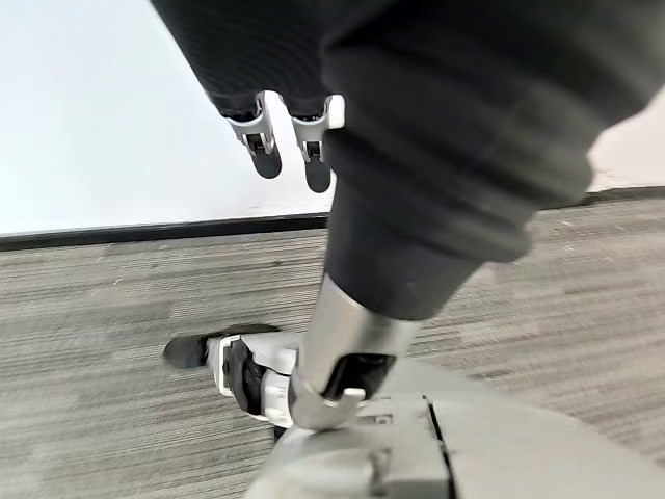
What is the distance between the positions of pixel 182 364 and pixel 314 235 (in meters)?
0.332

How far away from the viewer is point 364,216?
2.44 inches

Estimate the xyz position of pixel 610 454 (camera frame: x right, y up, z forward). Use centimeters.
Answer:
(7.9, -5.5, 9.5)

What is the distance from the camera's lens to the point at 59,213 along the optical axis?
1.723ft

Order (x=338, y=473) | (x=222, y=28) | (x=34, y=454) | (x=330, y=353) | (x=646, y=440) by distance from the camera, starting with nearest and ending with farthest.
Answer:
(x=222, y=28) < (x=330, y=353) < (x=338, y=473) < (x=34, y=454) < (x=646, y=440)

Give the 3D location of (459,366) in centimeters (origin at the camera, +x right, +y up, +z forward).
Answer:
(23.1, -19.3, 63.0)

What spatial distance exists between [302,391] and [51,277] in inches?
26.69

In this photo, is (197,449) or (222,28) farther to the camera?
(197,449)

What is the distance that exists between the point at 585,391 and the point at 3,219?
109.2 cm

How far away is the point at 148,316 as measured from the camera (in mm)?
576

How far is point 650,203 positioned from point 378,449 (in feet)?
3.418

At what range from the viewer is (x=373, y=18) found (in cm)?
4.6

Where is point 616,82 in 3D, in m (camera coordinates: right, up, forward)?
(0.039, 0.026, 0.046)

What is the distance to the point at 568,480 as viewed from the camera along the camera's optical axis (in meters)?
0.083

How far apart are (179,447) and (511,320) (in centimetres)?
65.7

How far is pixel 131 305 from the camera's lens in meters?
0.576

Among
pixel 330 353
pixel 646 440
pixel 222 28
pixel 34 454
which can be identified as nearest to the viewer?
pixel 222 28

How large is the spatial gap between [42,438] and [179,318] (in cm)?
26.5

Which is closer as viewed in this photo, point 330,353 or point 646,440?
point 330,353

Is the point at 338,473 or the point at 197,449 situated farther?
the point at 197,449

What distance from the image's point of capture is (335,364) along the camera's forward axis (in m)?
0.088

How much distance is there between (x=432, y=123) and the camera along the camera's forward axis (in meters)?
0.049

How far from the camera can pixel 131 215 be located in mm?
563
